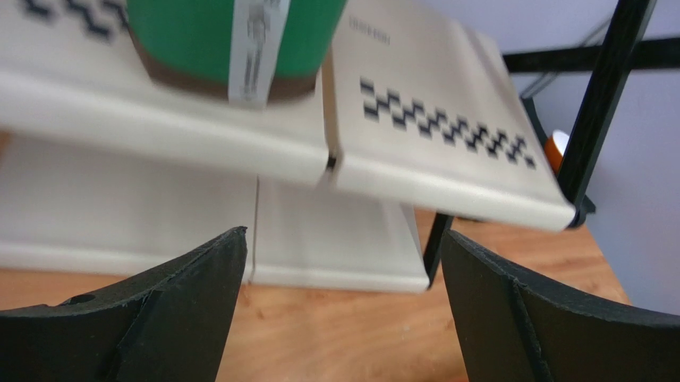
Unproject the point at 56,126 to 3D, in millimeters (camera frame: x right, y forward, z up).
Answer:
(-129, 153, 31)

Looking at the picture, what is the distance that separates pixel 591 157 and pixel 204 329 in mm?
330

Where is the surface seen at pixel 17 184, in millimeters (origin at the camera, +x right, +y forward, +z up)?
(-286, 299, 9)

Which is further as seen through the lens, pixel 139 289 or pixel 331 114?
pixel 331 114

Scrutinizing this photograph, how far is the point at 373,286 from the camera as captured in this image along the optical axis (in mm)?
425

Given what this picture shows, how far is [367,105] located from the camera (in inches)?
9.69

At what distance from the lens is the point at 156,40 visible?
0.156m

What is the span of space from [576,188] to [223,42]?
306 mm

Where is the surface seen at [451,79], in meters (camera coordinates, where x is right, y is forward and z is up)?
(0.102, 0.327, 0.109)

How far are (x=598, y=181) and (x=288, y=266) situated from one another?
31.60 inches

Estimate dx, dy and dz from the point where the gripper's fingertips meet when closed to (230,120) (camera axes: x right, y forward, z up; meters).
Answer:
(-0.059, 0.031, 0.057)

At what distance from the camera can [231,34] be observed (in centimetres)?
14.6

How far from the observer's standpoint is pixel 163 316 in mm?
81

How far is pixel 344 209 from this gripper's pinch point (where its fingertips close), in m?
0.303

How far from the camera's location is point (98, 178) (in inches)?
13.06

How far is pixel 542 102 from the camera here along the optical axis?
934 mm

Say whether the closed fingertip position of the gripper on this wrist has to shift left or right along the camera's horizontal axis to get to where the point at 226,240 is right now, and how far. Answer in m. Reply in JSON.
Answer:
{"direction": "left", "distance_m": 0.042}

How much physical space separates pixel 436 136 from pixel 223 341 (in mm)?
210

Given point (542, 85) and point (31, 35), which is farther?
point (542, 85)

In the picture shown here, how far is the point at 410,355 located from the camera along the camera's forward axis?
419 mm

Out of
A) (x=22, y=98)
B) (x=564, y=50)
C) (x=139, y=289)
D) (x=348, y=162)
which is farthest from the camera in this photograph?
(x=564, y=50)

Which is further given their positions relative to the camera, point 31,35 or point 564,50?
point 564,50

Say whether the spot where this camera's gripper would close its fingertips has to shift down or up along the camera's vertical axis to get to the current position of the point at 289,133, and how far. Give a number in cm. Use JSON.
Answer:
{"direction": "up", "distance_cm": 5.3}

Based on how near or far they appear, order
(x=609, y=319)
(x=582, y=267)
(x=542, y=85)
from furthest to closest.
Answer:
1. (x=542, y=85)
2. (x=582, y=267)
3. (x=609, y=319)

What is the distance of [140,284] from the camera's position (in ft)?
0.279

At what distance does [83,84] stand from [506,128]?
0.325 m

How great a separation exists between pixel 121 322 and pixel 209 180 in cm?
33.9
